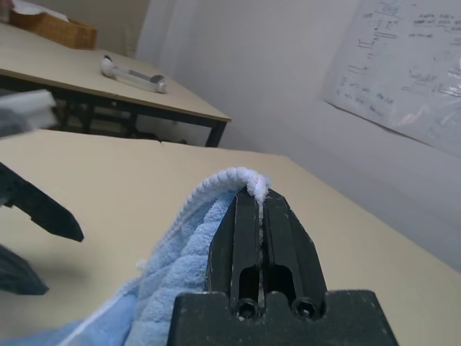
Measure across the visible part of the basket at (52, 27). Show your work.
Actual span ≈ 11.6 cm
Edges: (49, 38), (56, 17)
Apparent span = √((56 - 49)² + (38 - 17)²) = 22 px
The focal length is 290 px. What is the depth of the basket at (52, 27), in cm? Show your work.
Depth = focal length · actual span / apparent span = 290 · 11.6 / 22 = 152.9 cm
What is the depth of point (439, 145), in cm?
108.4
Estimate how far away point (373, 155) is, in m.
1.257
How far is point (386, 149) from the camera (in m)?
1.218
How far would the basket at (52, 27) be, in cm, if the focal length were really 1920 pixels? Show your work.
Depth = focal length · actual span / apparent span = 1920 · 11.6 / 22 = 1012.4 cm
